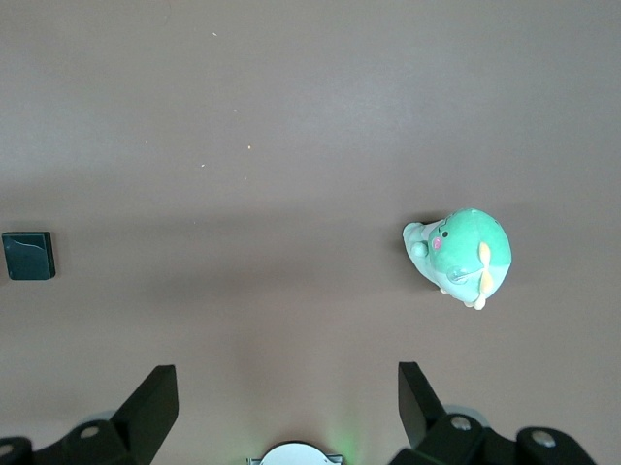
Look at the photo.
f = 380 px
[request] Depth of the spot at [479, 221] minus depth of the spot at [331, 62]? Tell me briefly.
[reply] Estimated -111 mm.
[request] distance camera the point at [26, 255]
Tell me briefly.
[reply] That's 635 mm.
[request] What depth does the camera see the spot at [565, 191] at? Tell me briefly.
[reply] It's roughly 618 mm from the lens.
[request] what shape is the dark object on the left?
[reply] roughly square
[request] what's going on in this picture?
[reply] a teal plush toy and a small dark box-like object sit on a plain grey surface, with black gripper parts poking in along the bottom edge.
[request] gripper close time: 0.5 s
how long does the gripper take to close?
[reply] 0.5 s
